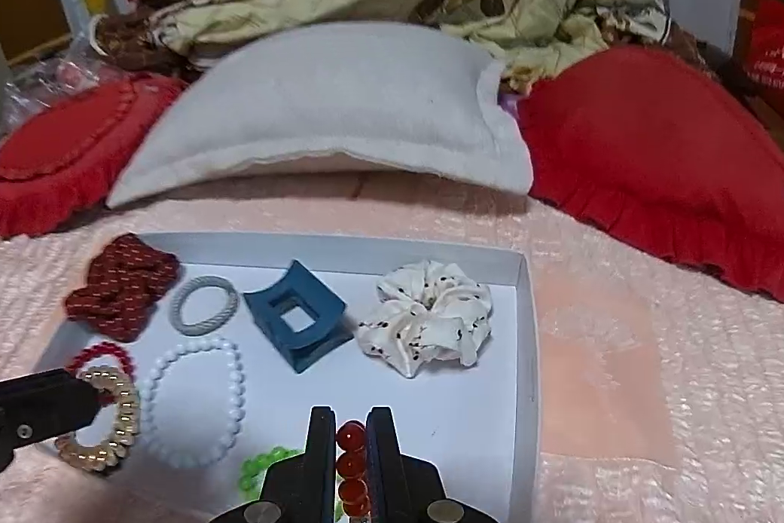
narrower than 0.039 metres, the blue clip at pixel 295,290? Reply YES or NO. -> NO.
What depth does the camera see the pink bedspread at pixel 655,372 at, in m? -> 0.256 metres.
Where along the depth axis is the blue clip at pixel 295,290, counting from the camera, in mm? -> 317 millimetres.
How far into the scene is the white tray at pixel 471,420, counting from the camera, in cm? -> 26.0 centimetres.
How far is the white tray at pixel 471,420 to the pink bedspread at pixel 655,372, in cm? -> 13.6 centimetres.
